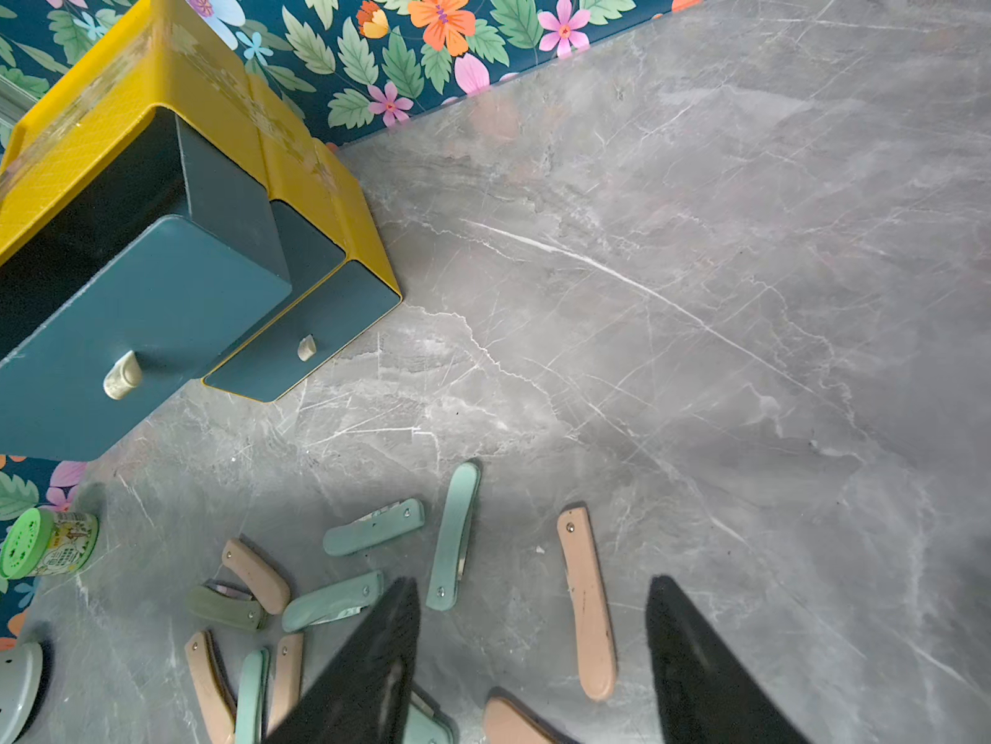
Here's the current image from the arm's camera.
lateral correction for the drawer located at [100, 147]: left
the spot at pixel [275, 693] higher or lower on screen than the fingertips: lower
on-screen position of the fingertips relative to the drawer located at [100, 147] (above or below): below
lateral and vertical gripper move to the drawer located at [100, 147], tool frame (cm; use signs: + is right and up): -24.5, 8.4
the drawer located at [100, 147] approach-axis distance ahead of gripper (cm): 20.2
